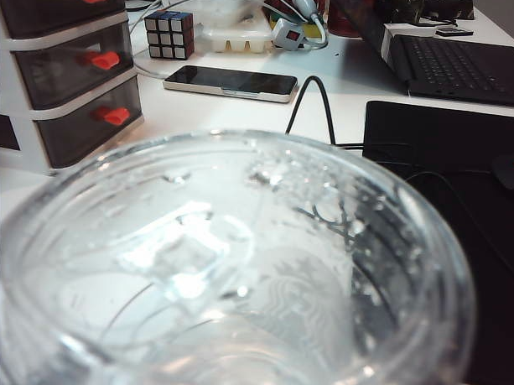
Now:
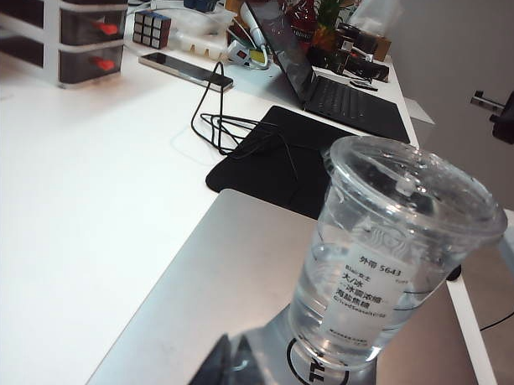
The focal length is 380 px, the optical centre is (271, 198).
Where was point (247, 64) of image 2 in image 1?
[302, 45]
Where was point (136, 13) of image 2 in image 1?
[146, 19]
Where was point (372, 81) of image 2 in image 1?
[457, 23]
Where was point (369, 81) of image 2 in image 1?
[454, 24]
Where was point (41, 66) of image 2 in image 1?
[17, 150]
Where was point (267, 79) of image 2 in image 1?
[334, 60]
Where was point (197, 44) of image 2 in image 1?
[232, 39]
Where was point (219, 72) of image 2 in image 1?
[272, 70]
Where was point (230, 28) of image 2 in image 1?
[267, 2]
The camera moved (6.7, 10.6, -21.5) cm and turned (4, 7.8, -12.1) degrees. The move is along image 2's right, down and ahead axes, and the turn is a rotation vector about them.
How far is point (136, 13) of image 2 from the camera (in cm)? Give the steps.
In image 1: (146, 19)
Lens distortion: small
Without the rotation = (146, 19) rotated by (-4, -7.8, 12.1) degrees = (131, 15)
Disparity in x = 131 - 136 = -5 px, too small to triangulate
Depth by eye ≈ 75.7 cm
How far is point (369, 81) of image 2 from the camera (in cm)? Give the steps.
In image 1: (454, 24)
Lens distortion: small
Without the rotation = (454, 24) rotated by (-4, -7.8, 12.1) degrees = (417, 97)
Disparity in x = 417 - 369 = 48 px
Pixels from centre = 417 - 271 = 146 px
Depth = (focal length · move right - pixels from centre · move ahead) / disparity = (380 · 6.7 - 146 · (-21.5)) / 48 = (2546 - (-3139)) / 48 = 5685 / 48 = 118.4 cm
